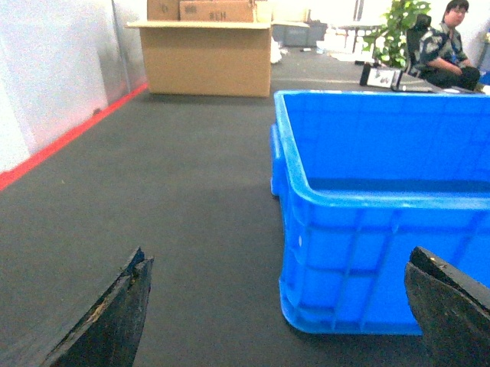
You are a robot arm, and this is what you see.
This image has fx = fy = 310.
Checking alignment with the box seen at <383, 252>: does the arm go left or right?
Right.
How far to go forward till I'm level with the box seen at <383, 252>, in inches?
4.6 in.
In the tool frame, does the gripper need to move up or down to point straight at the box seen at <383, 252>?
Down.
